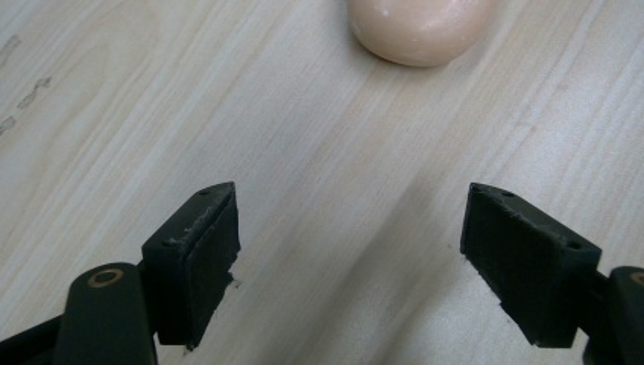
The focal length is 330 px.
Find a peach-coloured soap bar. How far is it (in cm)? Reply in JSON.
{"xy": [419, 32], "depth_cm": 11.4}
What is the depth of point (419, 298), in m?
0.12
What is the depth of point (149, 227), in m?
0.13
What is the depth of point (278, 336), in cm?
12.4
